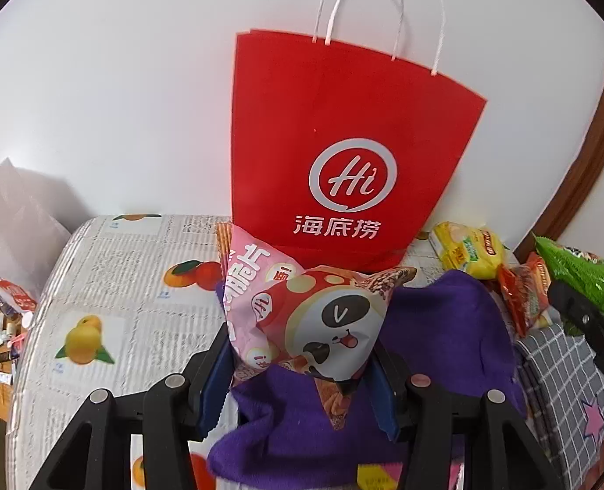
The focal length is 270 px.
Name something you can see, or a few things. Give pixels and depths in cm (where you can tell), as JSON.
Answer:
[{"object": "fruit-print cloth", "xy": [95, 289], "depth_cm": 27.1}, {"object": "tall red paper bag", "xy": [337, 149], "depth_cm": 21.9}, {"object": "pale plastic bag", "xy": [12, 214]}, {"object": "pink snack packet", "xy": [302, 320], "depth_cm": 8.8}, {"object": "purple cloth", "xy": [446, 342], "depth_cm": 30.0}]

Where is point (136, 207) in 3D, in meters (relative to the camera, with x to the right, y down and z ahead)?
(-0.265, -0.063, 0.374)

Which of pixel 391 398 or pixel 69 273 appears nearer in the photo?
pixel 391 398

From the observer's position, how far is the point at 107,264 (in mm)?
301

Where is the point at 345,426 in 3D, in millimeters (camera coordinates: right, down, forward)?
(43, 174, 216)

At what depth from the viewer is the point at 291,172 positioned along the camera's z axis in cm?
23.5

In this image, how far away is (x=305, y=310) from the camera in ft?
0.293

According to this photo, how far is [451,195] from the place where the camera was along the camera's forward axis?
0.422m

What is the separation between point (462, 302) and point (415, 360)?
11.5cm

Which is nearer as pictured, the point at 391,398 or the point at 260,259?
the point at 391,398

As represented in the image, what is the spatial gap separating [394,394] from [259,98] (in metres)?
0.202

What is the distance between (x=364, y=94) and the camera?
0.603ft

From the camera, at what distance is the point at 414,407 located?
2.57 inches

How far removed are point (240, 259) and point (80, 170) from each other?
0.389 meters

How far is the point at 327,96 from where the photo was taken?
0.185 m

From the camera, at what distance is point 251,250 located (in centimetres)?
11.8

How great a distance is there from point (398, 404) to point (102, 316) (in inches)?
12.75
